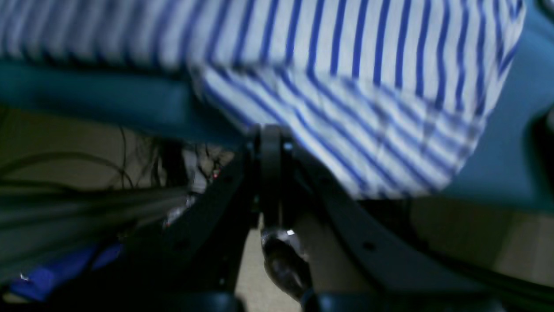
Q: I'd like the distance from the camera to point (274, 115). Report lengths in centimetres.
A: About 19 cm.
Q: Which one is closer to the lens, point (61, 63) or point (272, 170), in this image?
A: Point (272, 170).
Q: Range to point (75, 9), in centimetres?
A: About 19 cm.
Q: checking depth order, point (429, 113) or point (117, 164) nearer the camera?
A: Point (429, 113).
